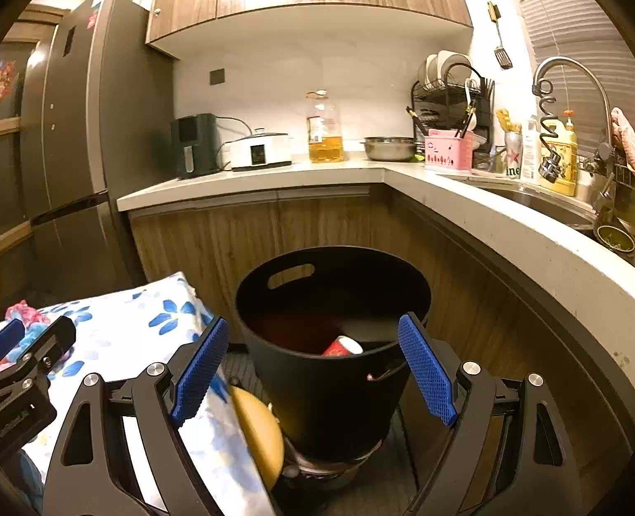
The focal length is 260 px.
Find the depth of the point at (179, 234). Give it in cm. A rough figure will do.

Its depth is about 81cm.

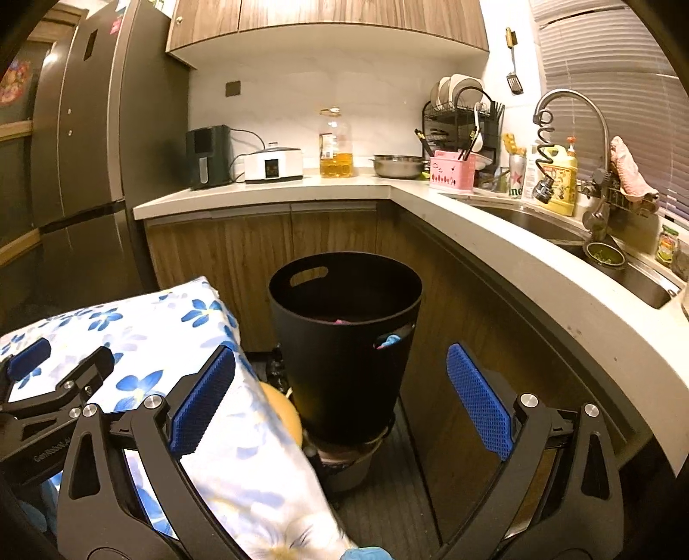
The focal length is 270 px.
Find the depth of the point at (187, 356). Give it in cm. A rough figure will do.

Its depth is about 32cm.

